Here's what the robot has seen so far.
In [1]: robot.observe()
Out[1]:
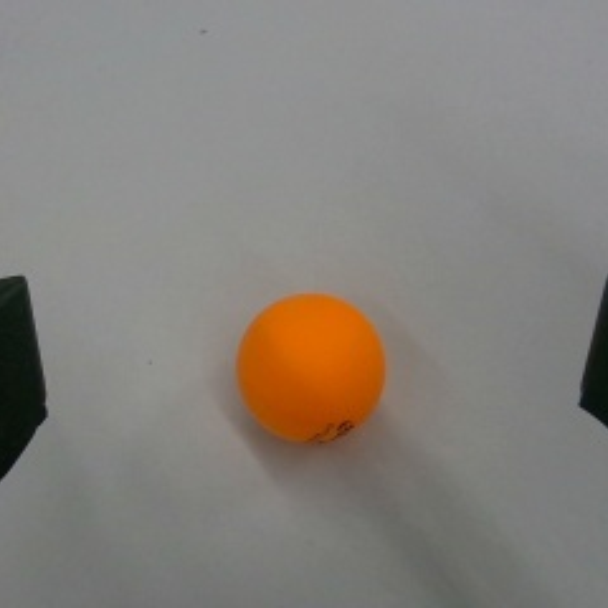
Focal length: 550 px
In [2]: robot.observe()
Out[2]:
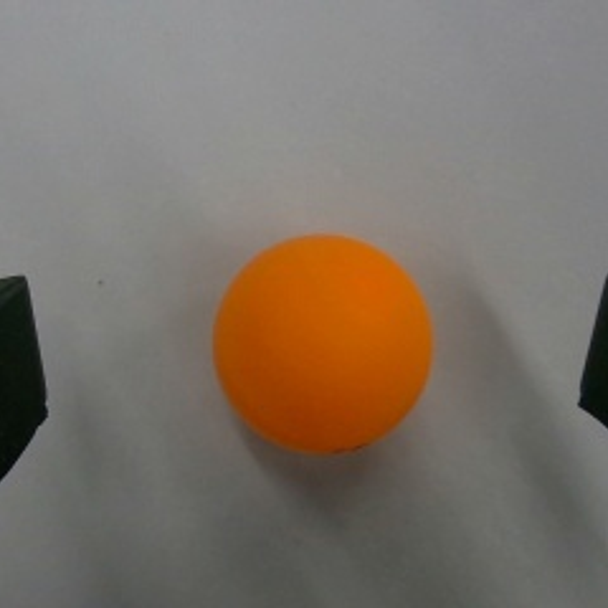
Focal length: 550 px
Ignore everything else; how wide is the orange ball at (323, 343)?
3.8 cm
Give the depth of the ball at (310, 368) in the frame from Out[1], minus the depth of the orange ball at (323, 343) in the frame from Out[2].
4.7 cm
